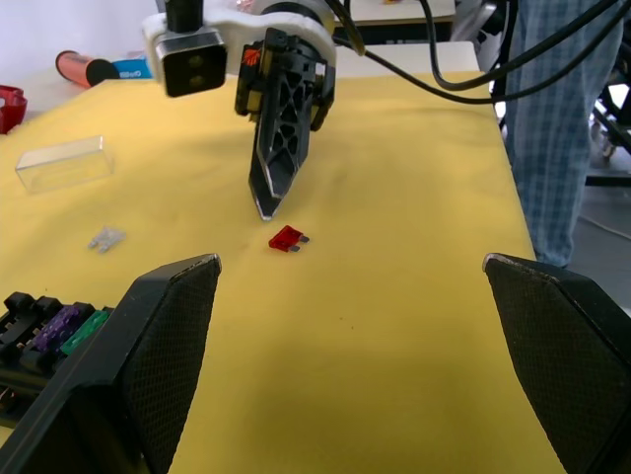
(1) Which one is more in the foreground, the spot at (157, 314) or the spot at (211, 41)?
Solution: the spot at (157, 314)
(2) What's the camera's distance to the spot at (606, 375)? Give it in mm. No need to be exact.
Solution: around 61 mm
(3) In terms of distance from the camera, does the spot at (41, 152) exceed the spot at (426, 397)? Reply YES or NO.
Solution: YES
